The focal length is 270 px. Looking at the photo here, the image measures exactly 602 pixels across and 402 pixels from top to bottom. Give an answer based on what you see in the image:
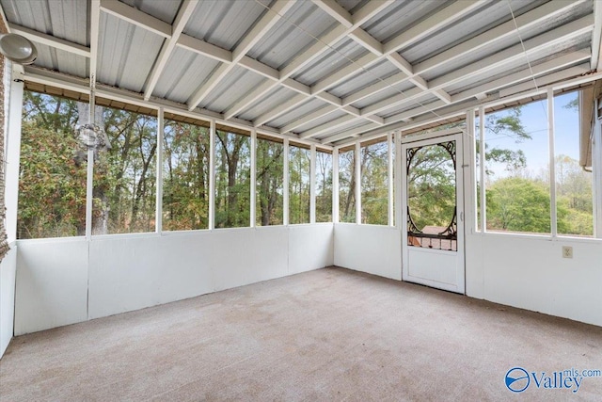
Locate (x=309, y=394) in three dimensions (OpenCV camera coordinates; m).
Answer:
(0.06, 1.34, 1.84)

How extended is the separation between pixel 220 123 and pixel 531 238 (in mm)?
4572

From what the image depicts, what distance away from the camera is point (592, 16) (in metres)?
2.04

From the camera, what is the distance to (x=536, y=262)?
325 cm

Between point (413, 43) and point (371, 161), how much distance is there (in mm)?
2938

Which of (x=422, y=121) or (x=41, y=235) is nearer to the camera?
(x=41, y=235)

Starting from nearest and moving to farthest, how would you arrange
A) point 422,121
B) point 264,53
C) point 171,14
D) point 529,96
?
point 171,14 → point 264,53 → point 529,96 → point 422,121

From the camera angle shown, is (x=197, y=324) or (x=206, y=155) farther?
(x=206, y=155)

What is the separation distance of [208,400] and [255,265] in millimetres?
2784

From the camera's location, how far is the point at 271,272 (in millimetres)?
4777

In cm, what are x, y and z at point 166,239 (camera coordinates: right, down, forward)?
(-184, 53, 363)

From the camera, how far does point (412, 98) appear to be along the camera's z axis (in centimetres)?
341

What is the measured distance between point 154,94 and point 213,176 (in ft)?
4.33

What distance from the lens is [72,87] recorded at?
3.01 meters

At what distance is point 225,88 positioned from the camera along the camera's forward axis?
332cm

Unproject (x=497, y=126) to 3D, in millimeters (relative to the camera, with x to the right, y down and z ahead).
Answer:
(2712, -1028, 3678)

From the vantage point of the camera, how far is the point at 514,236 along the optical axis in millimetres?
3422

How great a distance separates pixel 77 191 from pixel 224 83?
212 centimetres

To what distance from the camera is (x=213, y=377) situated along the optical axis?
6.65 feet

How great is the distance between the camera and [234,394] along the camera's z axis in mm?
1847

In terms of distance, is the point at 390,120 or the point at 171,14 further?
the point at 390,120

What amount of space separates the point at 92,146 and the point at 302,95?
2408mm

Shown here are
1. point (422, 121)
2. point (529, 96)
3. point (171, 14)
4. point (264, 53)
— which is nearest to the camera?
point (171, 14)
